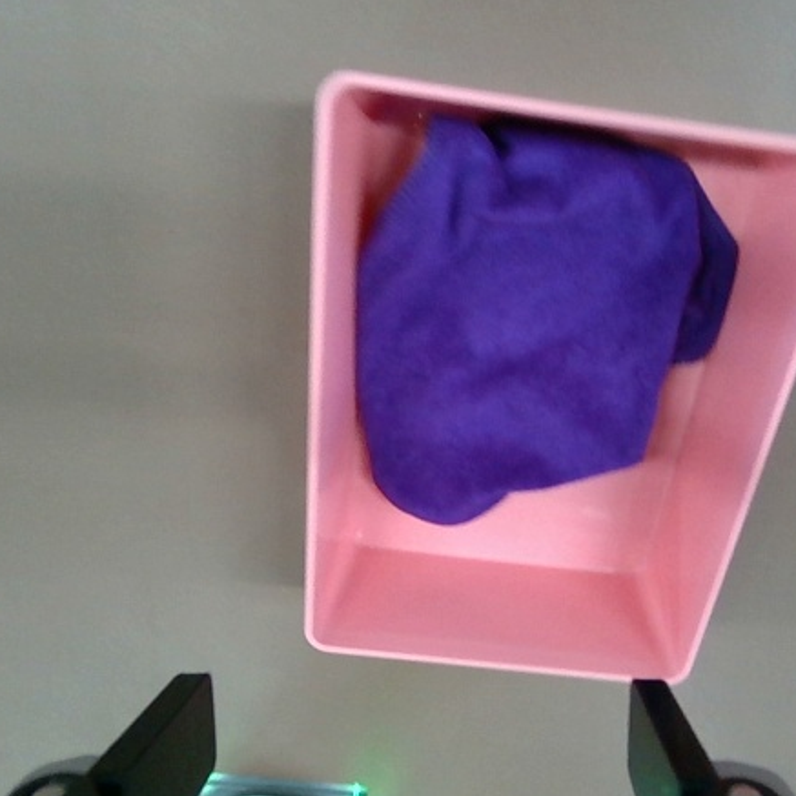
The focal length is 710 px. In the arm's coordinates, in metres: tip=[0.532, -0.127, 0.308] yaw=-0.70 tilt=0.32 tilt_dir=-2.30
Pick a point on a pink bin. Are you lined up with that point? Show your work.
Pink bin: pixel (591, 578)
Spot straight below the gripper: (456, 326)
Gap right in the picture: about 0.094 m
Gap up in the picture: about -0.190 m
Picture right, in the arm's axes = (cos(yaw), sin(yaw)) = (cos(-0.70), sin(-0.70)) = (0.765, -0.644)
Picture up, in the arm's axes = (-sin(yaw), cos(yaw)) = (0.644, 0.765)
Move = gap right * picture right + gap up * picture up = 0.094 * (0.765, -0.644) + (-0.190) * (0.644, 0.765) = (-0.050, -0.206) m
Goal = tip + move = (0.532, -0.127) + (-0.050, -0.206) = (0.482, -0.333) m
Length of the move = sqrt((-0.050)^2 + (-0.206)^2) = 0.212 m
Lined up (within 0.02 m)? 0.212 >= 0.02, so no
